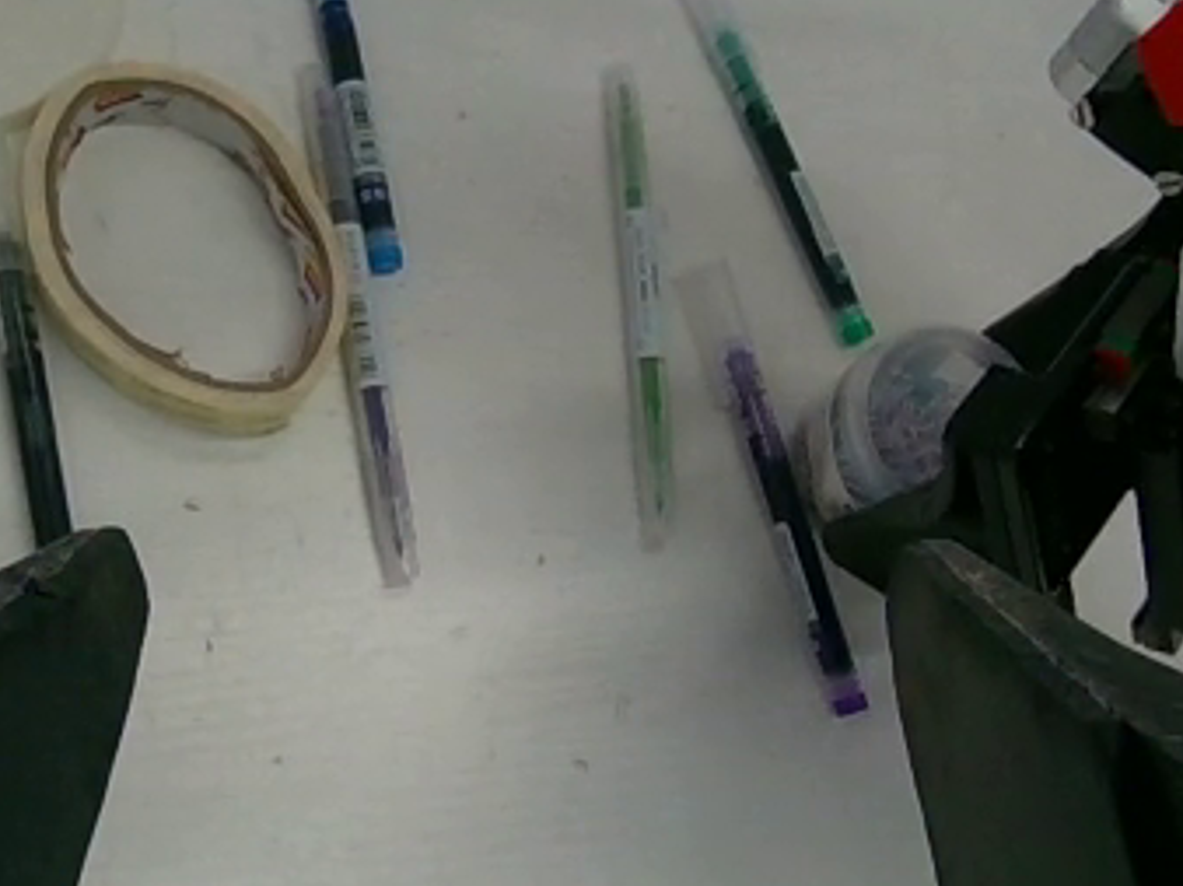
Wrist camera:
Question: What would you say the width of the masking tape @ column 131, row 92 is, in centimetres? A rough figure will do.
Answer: approximately 10 centimetres

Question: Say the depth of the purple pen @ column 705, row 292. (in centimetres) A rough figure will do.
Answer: approximately 42 centimetres

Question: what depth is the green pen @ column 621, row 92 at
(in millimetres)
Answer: approximately 437 millimetres

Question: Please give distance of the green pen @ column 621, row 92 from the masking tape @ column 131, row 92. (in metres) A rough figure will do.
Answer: approximately 0.15 metres

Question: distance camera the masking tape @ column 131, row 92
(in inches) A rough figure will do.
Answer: approximately 15 inches

